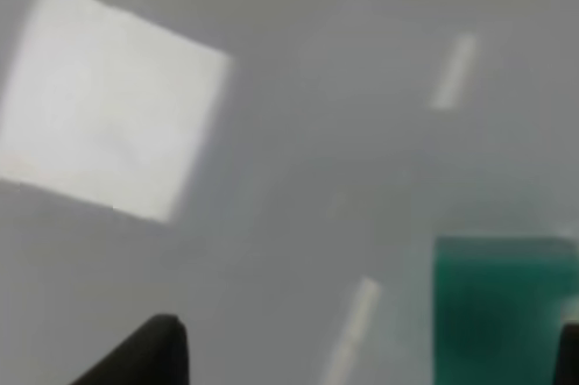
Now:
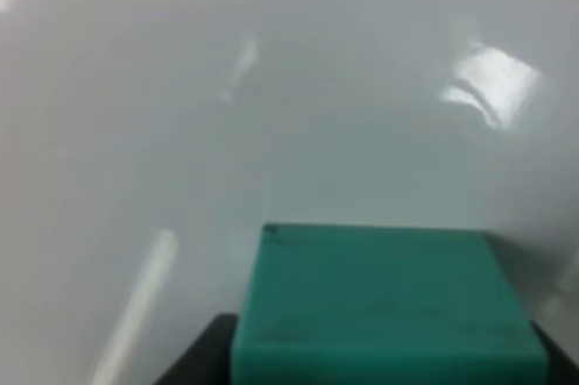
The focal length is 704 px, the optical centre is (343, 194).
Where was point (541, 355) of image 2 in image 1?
on the gripper
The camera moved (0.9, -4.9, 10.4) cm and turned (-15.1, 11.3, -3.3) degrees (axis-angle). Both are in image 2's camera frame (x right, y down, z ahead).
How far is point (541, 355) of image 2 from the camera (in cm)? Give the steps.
In image 1: it moves with the camera, so can't triangulate
Depth by eye ≈ 9.8 cm
